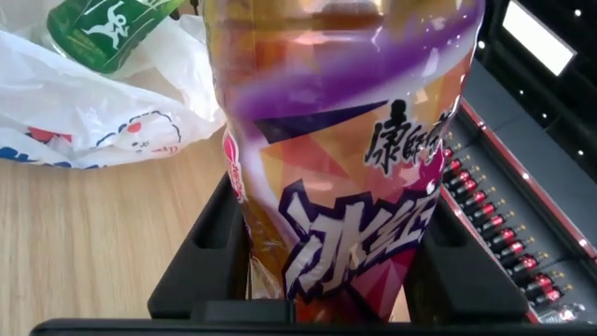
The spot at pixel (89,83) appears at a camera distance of 186 mm.
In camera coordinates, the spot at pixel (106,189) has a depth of 225 mm.
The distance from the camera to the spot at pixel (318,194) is 68 mm.
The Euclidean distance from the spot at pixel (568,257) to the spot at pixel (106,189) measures 2024 mm.
